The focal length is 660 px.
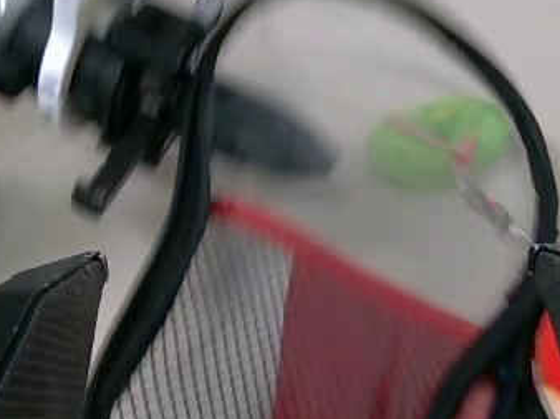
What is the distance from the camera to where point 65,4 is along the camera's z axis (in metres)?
0.248

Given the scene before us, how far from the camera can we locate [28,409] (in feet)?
0.233

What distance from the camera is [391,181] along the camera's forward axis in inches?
12.44

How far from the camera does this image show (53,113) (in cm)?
26.7

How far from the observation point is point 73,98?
0.265 m

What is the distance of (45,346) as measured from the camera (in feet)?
0.251

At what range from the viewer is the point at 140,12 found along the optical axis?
0.886 feet

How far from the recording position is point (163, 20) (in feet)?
0.886

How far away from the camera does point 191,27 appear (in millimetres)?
271
